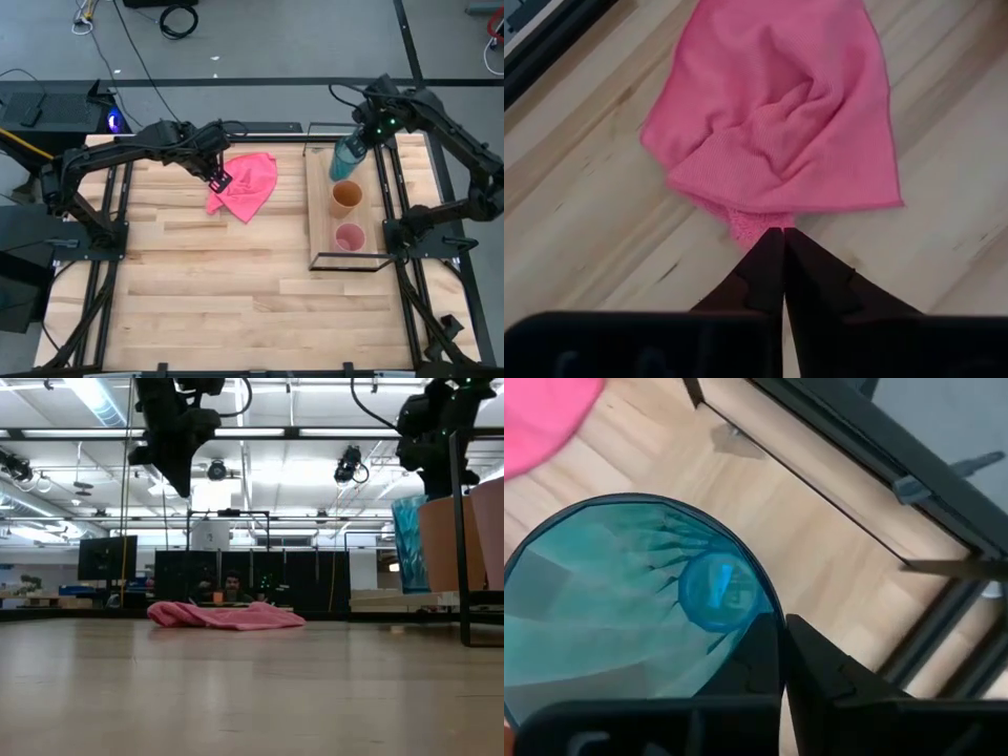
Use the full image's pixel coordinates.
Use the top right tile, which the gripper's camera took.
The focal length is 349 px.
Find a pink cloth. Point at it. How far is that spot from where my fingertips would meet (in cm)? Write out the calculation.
Where the fingertips would meet: at (786, 248), depth ≈ 11.0 cm
Pink cloth: at (783, 110), depth ≈ 28.5 cm
Forward = object depth − fingertip depth = 28.5 − 11.0 = 17.5 cm
Right of the fingertips ≈ 1.4 cm
Down from the fingertips ≈ -8.3 cm
Distance = √(forward² + right² + down²) = √(17.5² + 1.4² + (-8.3)²) = 19.4 cm
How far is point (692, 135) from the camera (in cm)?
28.9
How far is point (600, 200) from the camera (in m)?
0.299
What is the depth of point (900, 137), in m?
0.306
